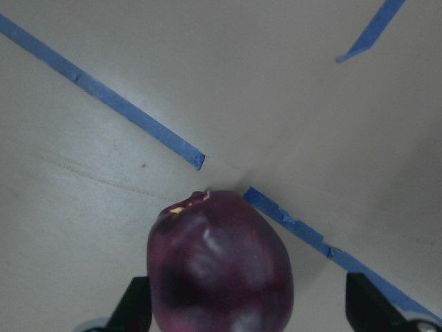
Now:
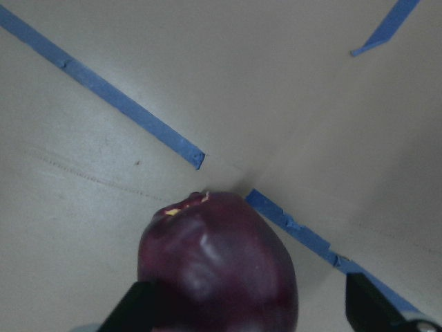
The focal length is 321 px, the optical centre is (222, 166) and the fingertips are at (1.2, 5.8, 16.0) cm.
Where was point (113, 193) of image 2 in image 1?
[122, 193]
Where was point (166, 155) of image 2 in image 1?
[170, 158]
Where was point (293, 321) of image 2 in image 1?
[289, 304]
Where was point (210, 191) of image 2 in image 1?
[211, 190]
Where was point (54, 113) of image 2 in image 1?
[68, 122]
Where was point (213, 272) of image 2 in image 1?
[216, 262]
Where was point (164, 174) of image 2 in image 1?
[168, 175]
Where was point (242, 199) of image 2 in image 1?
[240, 196]
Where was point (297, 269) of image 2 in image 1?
[292, 259]
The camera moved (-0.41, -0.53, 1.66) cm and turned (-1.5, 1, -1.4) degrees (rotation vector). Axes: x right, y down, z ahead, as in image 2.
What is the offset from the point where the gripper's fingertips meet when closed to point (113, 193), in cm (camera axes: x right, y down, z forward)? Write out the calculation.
Match in image 1: (122, 193)
Lens distortion: small, but the parallax is too slight for a reliable depth
Depth by eye ~ 19.5 cm
Right of the camera = (x - centre x) * depth / focal length = (113 - 222) * 19.5 / 321 = -6.6 cm
Down from the camera = (y - centre y) * depth / focal length = (193 - 166) * 19.5 / 321 = 1.6 cm
Offset = (right, down, depth) - fingertips = (-6.6, 1.6, 19.5) - (1.2, 5.8, 16.0) = (-7.8, -4.2, 3.5) cm
Between the fingers? no
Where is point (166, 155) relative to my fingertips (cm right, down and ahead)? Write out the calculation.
Match in image 1: (170, 158)
Lens distortion: small
Without the rotation = (170, 158) rotated by (1.5, -1, 1.4) degrees = (164, 148)
Parallax in y = 148 - 155 = -7 px, too small to triangulate
Depth by eye ~ 19.1 cm
Right of the camera = (x - centre x) * depth / focal length = (166 - 222) * 19.1 / 321 = -3.3 cm
Down from the camera = (y - centre y) * depth / focal length = (155 - 166) * 19.1 / 321 = -0.7 cm
Offset = (right, down, depth) - fingertips = (-3.3, -0.7, 19.1) - (1.2, 5.8, 16.0) = (-4.5, -6.5, 3.1) cm
Between the fingers? no
